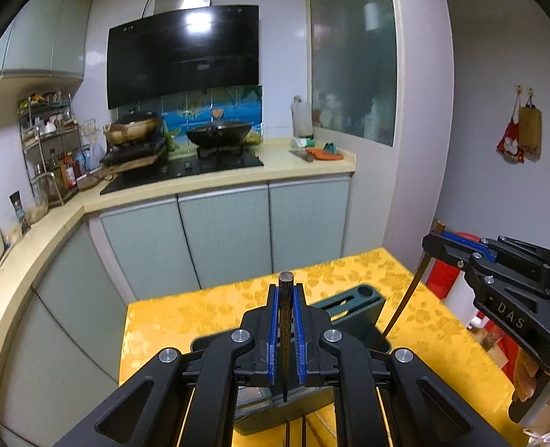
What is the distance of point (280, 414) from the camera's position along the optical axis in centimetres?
19.1

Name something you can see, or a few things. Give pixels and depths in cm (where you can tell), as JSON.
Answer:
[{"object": "dark chopstick", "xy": [285, 324]}, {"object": "yellow table", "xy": [193, 316], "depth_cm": 40.5}, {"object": "dark green utensil holder", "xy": [352, 314], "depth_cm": 21.3}]

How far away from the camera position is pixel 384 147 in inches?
29.44

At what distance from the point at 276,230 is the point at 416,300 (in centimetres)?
69.0

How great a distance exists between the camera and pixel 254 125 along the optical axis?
4.267ft

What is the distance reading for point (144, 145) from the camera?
84.4 cm

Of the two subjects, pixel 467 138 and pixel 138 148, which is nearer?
pixel 138 148

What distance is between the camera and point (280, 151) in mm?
1185

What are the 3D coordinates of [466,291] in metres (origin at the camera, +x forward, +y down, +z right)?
(0.497, 0.197, 0.581)

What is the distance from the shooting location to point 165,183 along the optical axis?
822 mm

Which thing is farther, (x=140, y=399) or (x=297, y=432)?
(x=297, y=432)

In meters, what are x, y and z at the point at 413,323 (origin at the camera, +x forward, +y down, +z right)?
(0.359, 0.192, 0.270)

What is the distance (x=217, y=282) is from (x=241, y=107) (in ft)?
3.226

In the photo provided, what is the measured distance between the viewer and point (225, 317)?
406 mm

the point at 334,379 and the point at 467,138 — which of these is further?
the point at 467,138

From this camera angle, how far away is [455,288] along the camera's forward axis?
55.5 centimetres

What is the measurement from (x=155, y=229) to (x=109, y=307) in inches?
17.61

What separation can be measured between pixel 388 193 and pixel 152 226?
0.932 metres
